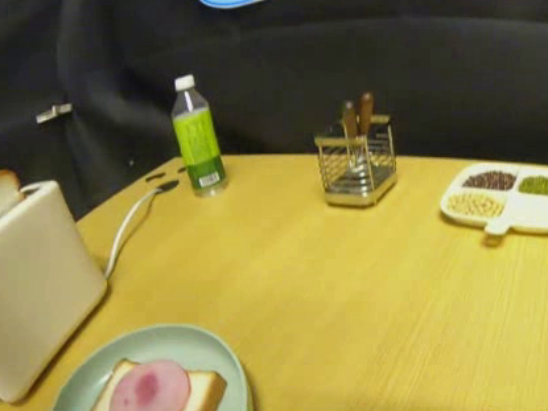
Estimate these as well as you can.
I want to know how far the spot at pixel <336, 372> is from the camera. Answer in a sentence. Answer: The range from the camera to the spot at pixel <336, 372> is 304 mm.
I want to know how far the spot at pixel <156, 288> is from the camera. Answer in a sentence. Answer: The range from the camera to the spot at pixel <156, 288> is 515 mm.
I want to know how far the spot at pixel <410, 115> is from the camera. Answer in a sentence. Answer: The range from the camera to the spot at pixel <410, 115> is 687 mm.
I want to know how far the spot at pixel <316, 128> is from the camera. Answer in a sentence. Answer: The range from the camera to the spot at pixel <316, 128> is 802 mm.
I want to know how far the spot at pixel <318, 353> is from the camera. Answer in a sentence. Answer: The range from the camera to the spot at pixel <318, 353> is 329 mm.
